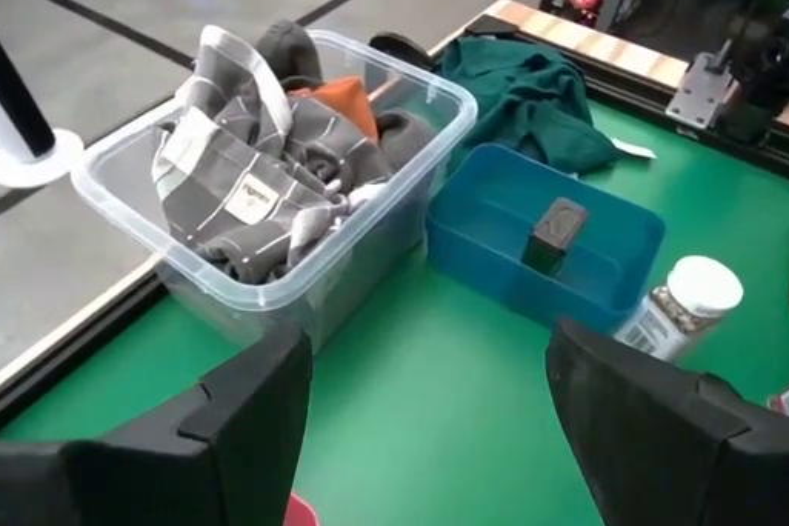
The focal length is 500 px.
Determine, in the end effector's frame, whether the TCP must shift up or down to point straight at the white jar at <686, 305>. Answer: Down.
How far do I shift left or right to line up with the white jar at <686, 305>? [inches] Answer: Right 7.8 inches.
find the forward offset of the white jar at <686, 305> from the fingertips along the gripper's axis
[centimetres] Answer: Approximately 21.3 centimetres.
